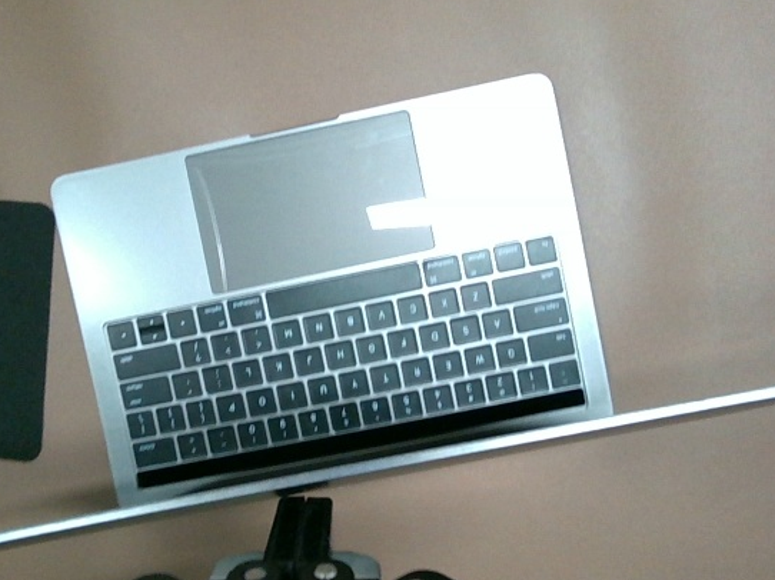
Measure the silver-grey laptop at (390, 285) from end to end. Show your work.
Actual span ~ 30.2 cm
Edge pixels: (88, 349), (582, 246)
Apparent span = sqrt((582 - 88)**2 + (349 - 246)**2) = 505 px
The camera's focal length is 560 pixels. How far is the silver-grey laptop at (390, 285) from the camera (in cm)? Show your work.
Depth = focal length * actual span / apparent span = 560 * 30.2 / 505 = 33.5 cm
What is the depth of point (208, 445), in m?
0.335
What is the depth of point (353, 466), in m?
0.331
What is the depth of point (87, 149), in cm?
33.8
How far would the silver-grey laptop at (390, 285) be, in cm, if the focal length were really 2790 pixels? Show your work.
Depth = focal length * actual span / apparent span = 2790 * 30.2 / 505 = 166.8 cm
